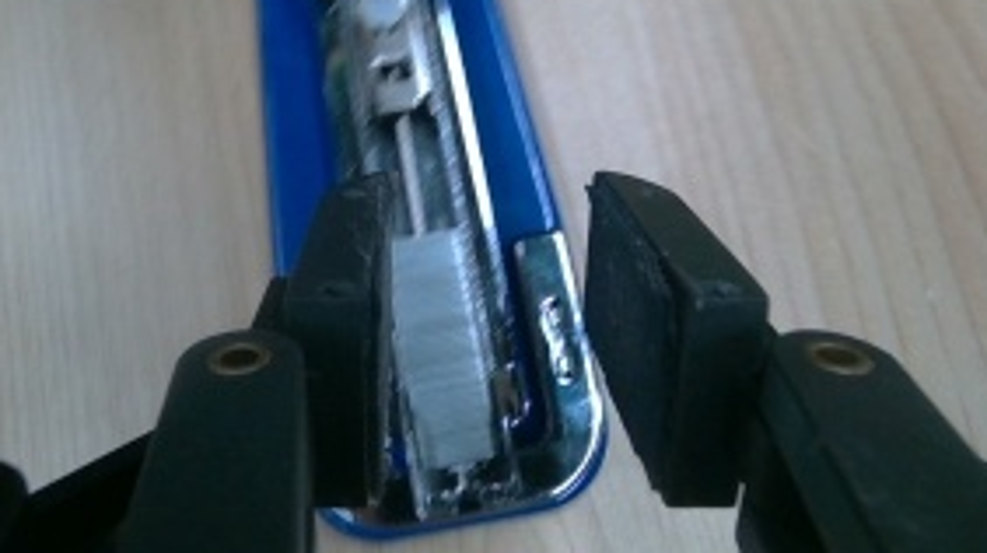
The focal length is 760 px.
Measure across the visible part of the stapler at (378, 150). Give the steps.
Real span ~ 5.2 cm
Edge pixels: (271, 174), (528, 118)
Span in pixels = sqrt((528 - 271)**2 + (174 - 118)**2) = 263 px
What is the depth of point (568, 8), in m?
0.17
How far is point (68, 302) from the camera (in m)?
0.15
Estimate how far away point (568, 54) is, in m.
0.17
